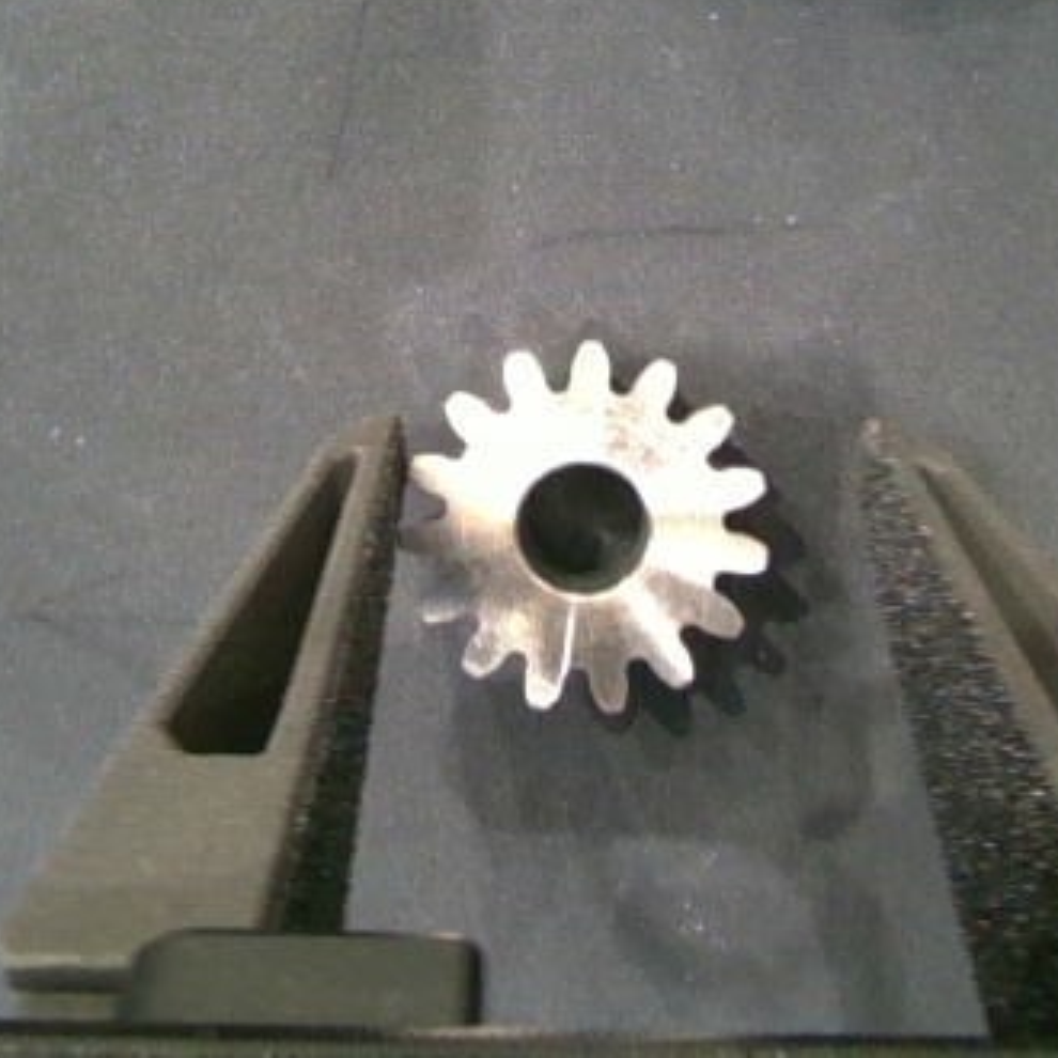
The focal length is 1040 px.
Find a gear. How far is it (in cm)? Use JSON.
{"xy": [581, 543], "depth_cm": 12.9}
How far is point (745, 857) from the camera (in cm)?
14.3
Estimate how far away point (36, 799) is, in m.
0.146
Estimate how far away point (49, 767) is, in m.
0.145
